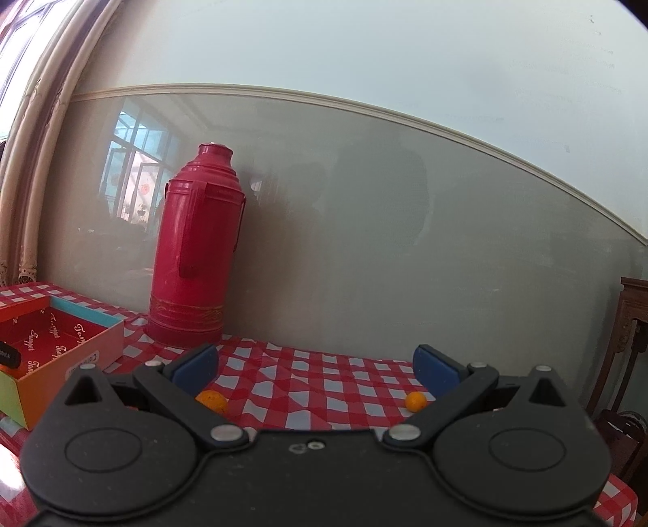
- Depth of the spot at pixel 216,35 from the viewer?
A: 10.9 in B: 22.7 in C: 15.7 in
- B: 22.7 in
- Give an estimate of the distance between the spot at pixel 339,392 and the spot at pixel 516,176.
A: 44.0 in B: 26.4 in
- B: 26.4 in
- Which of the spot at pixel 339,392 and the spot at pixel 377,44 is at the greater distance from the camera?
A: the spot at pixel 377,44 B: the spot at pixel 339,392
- A: the spot at pixel 377,44
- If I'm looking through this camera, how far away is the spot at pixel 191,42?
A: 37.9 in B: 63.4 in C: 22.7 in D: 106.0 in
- C: 22.7 in
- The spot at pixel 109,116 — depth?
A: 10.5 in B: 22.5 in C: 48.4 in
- B: 22.5 in
